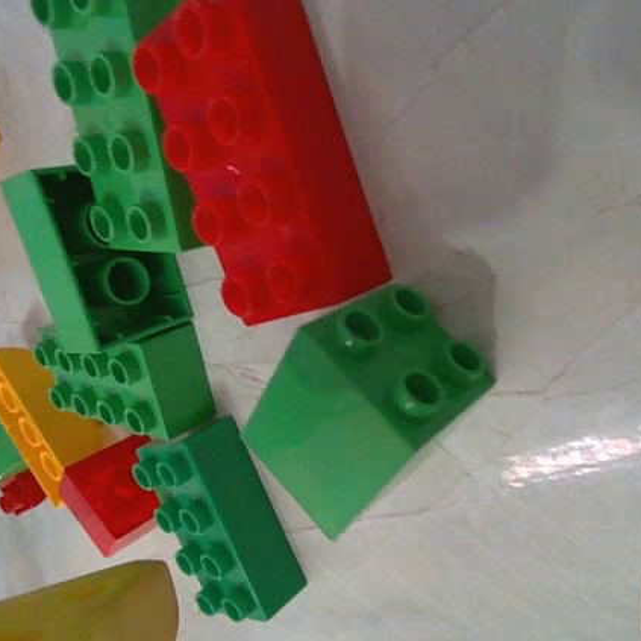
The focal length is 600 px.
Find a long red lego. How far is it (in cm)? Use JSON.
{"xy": [232, 71], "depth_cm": 11.2}
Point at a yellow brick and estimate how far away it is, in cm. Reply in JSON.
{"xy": [50, 438], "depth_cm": 22.5}
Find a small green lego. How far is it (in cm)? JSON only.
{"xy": [215, 506], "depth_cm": 17.9}
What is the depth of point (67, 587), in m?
0.08
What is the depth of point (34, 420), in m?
0.22
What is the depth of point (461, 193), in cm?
11.5
